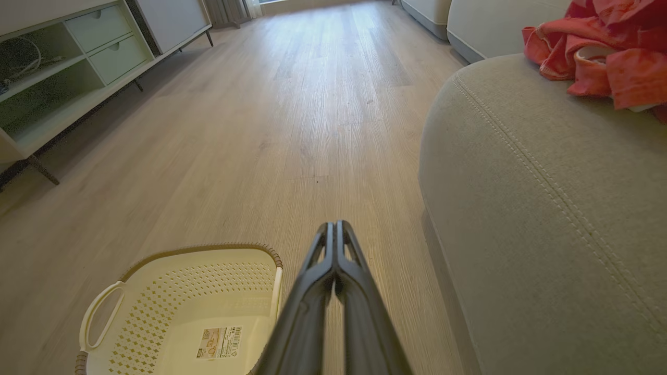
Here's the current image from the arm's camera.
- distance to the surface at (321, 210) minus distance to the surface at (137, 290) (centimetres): 24.5
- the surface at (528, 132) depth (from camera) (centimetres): 25.9
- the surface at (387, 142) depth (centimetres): 87.0
